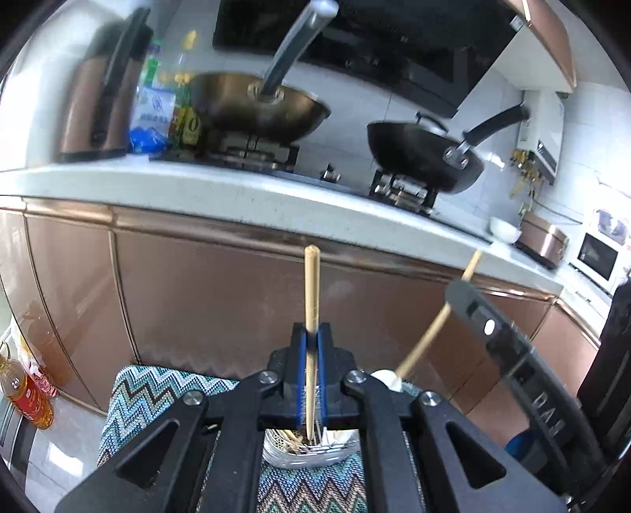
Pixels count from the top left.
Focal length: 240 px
### Find the depth of the upright chopstick at x=312, y=284. Round it.
12 cm

### Point x=424, y=314 and point x=406, y=238: which of them is farther from the lens?
point x=424, y=314

### 20 cm — is the zigzag cloth at x=150, y=391 closer than that to the camera?
nope

### How far does the camera sit from point x=174, y=362? Round it.
36 cm

### Could you estimate how far point x=430, y=306 is from the camera? Round it.
38 cm

